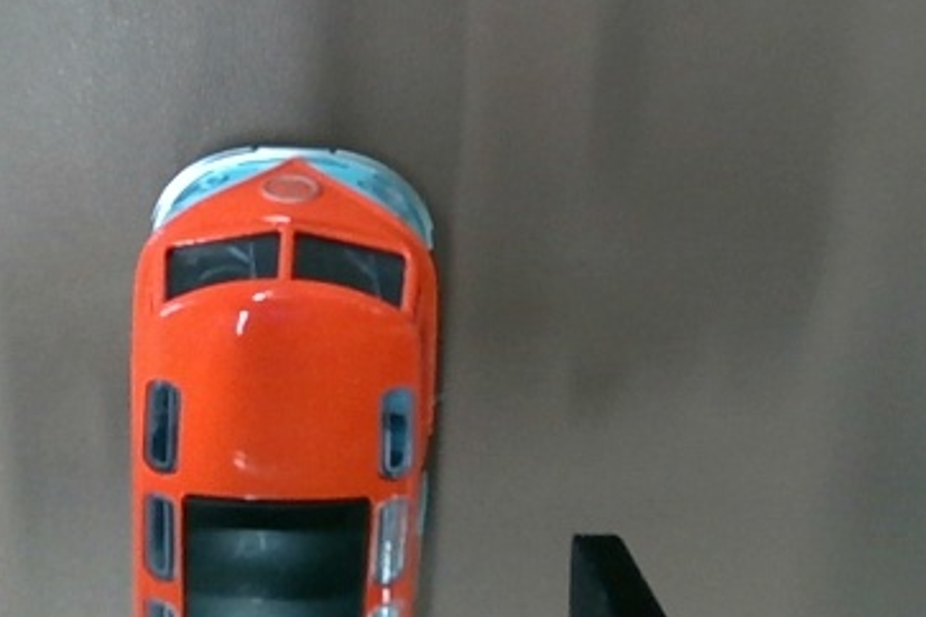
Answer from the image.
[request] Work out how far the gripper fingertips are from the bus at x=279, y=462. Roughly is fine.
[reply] 3 cm.
